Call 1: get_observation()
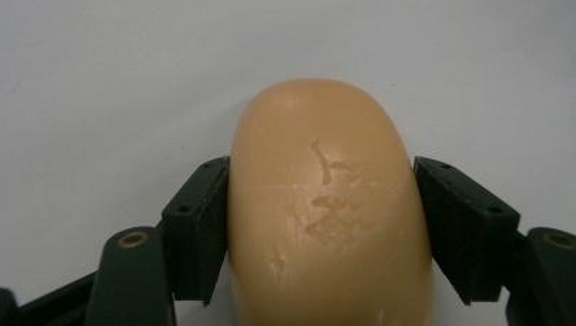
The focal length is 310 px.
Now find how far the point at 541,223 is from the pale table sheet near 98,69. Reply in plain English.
The pale table sheet near 98,69 and the point at 541,223 sit about 0.190 meters from each other.

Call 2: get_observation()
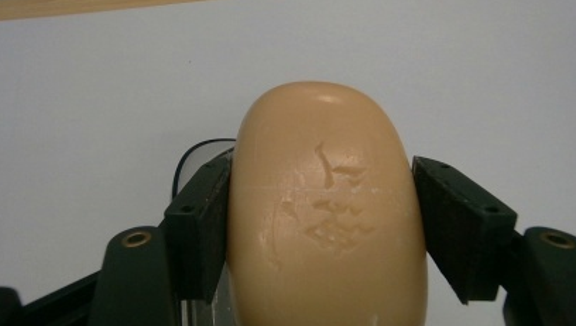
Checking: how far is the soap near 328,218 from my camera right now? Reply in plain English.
From the viewpoint of this photo, the soap near 328,218 is 0.076 meters away.

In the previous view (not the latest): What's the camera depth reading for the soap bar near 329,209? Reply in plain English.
The soap bar near 329,209 sits 0.075 meters from the camera.

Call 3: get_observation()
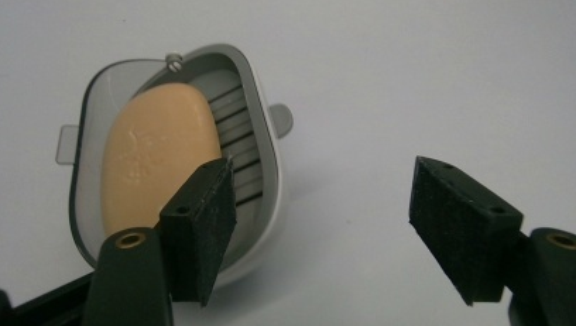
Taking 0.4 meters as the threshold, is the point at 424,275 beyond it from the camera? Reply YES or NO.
NO

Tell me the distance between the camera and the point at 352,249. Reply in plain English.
The distance between the lens and the point at 352,249 is 0.175 meters.

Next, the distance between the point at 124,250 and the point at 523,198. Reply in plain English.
The estimated distance from the point at 523,198 to the point at 124,250 is 0.236 meters.

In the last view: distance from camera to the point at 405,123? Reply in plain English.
Relative to the camera, the point at 405,123 sits at a depth of 0.231 meters.

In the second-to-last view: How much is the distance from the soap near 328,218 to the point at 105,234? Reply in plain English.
The soap near 328,218 and the point at 105,234 are 0.164 meters apart.

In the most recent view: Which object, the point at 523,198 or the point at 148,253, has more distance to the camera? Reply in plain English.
Of the point at 523,198 and the point at 148,253, the one with the larger depth is the point at 523,198.

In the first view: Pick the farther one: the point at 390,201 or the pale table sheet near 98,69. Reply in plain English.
Out of the point at 390,201 and the pale table sheet near 98,69, the one further from the camera is the pale table sheet near 98,69.

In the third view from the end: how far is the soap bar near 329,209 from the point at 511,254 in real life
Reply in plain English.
Straight-line distance, the point at 511,254 to the soap bar near 329,209: 0.041 meters.

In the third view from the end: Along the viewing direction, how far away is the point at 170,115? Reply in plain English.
The distance between the lens and the point at 170,115 is 0.128 meters.

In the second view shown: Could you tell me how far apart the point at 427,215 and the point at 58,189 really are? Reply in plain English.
The distance from the point at 427,215 to the point at 58,189 is 0.218 meters.

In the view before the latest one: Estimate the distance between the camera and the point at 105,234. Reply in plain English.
The camera's distance to the point at 105,234 comes out to 0.184 meters.

